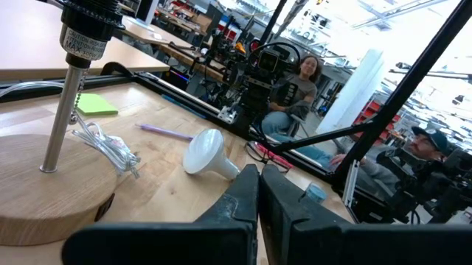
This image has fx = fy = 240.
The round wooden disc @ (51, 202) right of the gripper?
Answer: No.
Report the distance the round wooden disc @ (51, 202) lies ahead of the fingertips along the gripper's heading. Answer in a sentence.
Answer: Along where the gripper points, the separation between its tips and the round wooden disc @ (51, 202) is 9 cm.
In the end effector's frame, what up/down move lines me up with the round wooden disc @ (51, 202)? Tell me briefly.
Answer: You'd move 8 cm down.
